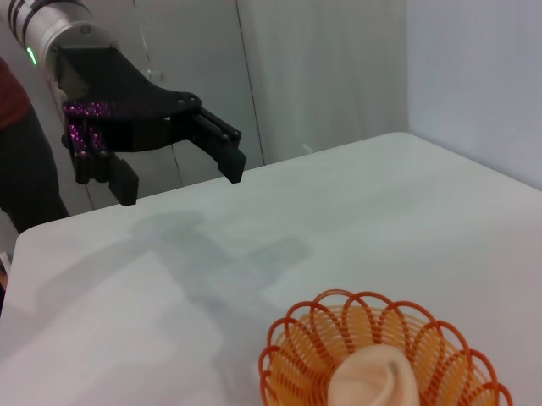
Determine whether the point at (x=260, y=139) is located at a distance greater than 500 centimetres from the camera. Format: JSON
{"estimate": false}
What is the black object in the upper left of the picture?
A robot gripper
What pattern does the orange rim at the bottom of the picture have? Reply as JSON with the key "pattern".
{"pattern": "overlapping loops"}
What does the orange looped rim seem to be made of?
Plastic
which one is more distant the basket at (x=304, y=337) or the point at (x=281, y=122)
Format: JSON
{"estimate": "point at (x=281, y=122)"}
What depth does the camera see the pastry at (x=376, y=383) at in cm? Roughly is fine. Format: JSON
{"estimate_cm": 31}
